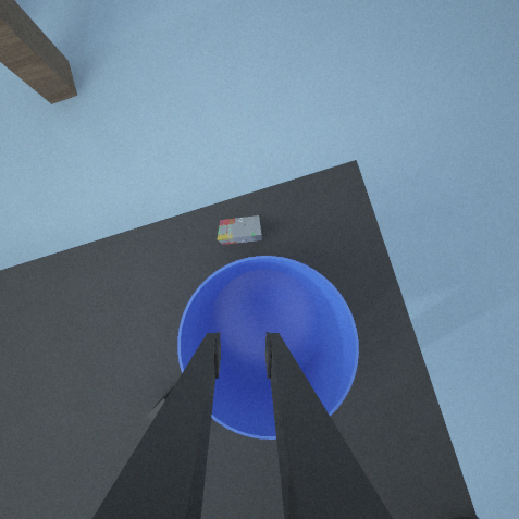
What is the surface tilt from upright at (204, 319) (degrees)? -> 5
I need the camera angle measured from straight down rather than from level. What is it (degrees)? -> 4
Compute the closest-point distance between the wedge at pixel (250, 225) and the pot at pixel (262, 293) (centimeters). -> 3.9
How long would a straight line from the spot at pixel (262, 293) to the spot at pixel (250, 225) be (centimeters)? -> 11.0
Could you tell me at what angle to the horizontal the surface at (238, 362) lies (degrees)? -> 0
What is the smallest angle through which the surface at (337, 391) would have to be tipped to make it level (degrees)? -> 89
